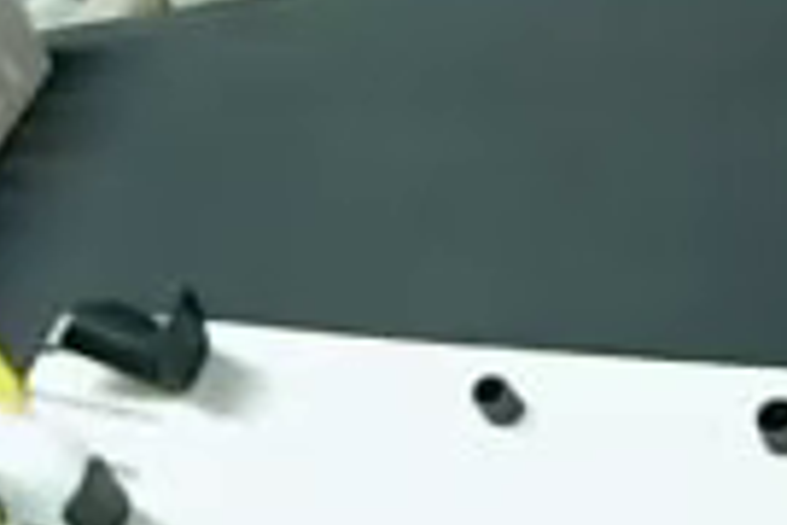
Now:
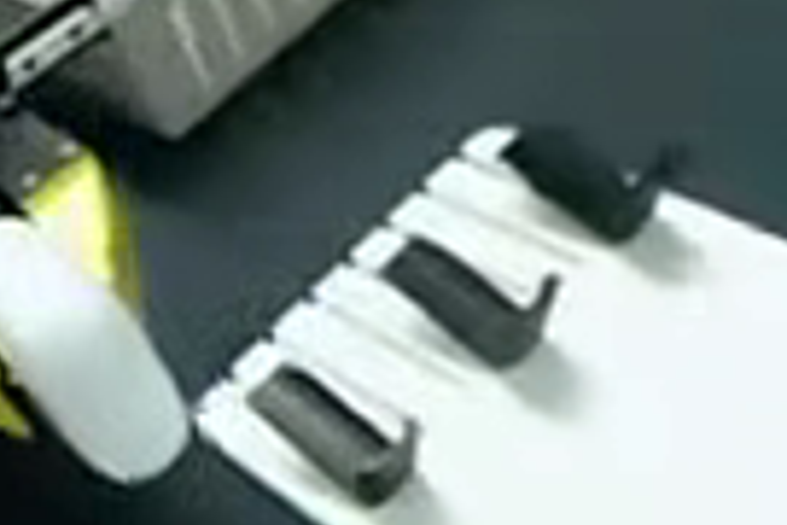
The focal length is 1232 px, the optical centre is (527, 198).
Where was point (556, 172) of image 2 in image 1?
[107, 341]
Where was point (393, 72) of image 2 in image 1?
out of view
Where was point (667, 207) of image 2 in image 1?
[220, 338]
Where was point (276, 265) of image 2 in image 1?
out of view
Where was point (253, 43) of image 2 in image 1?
out of view
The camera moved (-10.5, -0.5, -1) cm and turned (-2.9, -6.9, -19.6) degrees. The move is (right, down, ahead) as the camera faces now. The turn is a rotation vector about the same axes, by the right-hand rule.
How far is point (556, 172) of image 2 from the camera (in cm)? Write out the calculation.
Same point in image 1: (107, 341)
Lens distortion: too large to triangulate
Depth ≈ 40.7 cm
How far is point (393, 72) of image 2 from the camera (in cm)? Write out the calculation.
Same point in image 1: out of view, so can't triangulate
Depth ≈ 52.4 cm
